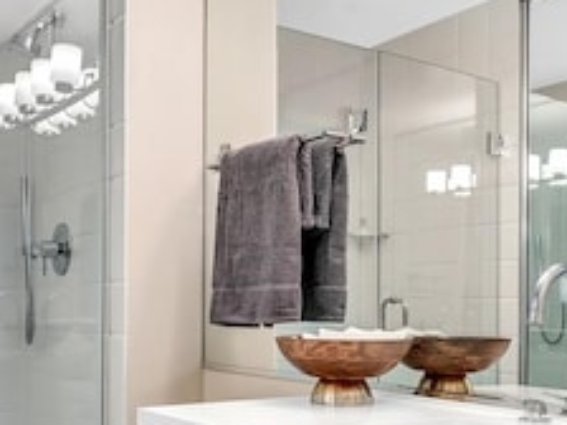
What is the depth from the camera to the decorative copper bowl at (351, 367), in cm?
161.8
